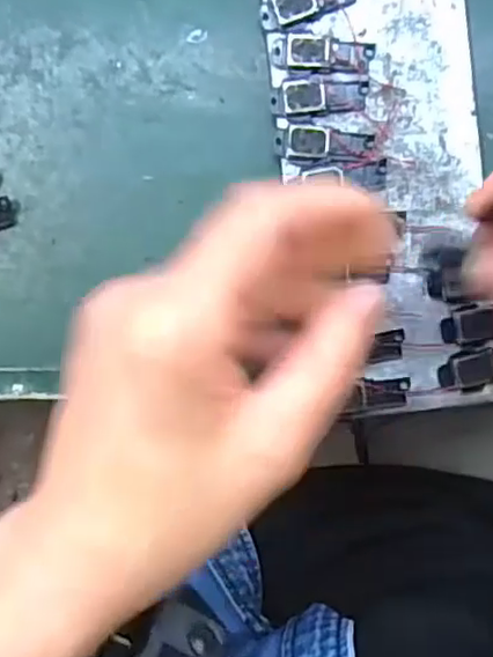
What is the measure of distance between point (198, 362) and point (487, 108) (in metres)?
0.18

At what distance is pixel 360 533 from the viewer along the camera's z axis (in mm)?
378

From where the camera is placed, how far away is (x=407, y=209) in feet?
0.95

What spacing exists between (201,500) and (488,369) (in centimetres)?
14.6

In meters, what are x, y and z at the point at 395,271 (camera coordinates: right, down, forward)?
(0.061, -0.023, 0.292)

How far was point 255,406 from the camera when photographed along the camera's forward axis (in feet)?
0.65

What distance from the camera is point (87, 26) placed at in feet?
0.99

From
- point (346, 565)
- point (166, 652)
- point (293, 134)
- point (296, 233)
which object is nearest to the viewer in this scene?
point (296, 233)

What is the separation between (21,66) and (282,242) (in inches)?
6.86

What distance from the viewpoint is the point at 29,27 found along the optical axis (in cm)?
30.4

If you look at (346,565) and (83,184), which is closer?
(83,184)

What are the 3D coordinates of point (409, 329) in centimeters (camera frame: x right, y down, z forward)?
(6.7, 0.0, 29.1)

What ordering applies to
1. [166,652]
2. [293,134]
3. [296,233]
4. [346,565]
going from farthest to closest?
[346,565] > [293,134] > [166,652] > [296,233]

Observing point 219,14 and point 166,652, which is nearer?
point 166,652

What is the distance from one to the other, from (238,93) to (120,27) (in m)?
0.06

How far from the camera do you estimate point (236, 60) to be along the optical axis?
0.30 m

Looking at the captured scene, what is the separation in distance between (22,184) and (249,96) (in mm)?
100

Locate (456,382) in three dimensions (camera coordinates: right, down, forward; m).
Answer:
(0.085, 0.022, 0.288)

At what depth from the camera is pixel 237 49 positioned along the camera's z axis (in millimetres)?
299

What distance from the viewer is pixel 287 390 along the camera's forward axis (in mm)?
202

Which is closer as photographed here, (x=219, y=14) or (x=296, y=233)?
(x=296, y=233)

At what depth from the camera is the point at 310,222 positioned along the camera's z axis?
195mm

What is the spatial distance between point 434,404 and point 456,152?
4.05 inches
